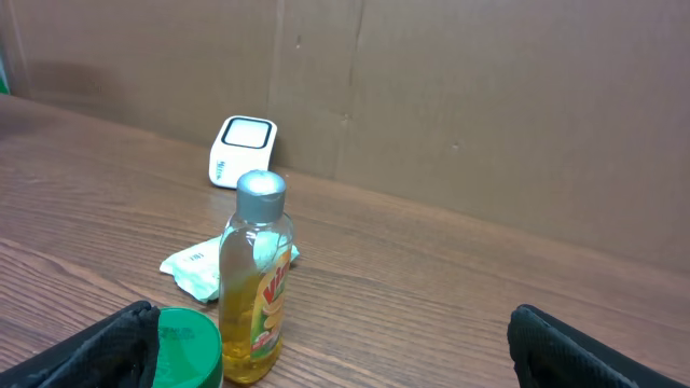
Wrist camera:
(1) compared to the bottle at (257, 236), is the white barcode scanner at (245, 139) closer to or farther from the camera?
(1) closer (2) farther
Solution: 2
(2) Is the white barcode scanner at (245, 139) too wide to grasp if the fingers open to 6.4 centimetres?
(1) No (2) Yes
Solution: 2
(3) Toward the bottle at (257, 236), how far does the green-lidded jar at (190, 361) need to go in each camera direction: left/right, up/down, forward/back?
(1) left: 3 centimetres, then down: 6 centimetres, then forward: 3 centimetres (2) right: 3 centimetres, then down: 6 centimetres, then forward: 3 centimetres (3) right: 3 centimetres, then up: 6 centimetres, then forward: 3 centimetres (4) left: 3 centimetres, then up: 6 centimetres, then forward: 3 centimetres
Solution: 3
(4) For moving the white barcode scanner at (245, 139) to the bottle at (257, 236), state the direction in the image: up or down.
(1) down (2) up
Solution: 1
